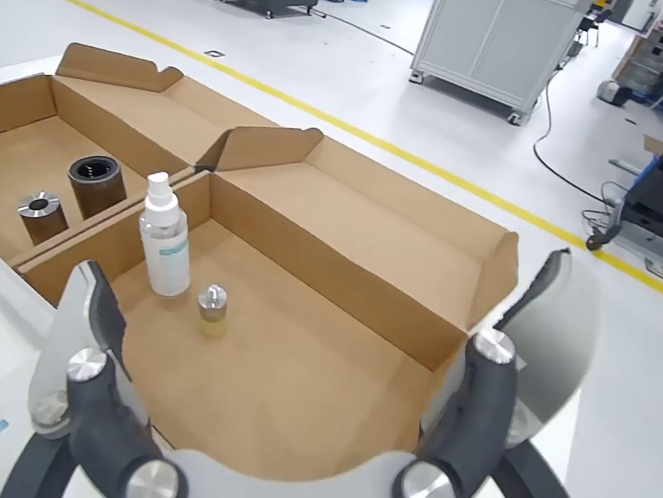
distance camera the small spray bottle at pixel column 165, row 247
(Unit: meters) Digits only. 0.322
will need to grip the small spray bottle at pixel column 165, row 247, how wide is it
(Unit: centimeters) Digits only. 3.9
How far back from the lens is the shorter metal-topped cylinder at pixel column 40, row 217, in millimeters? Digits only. 358
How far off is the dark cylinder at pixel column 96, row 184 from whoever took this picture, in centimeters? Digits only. 37.7
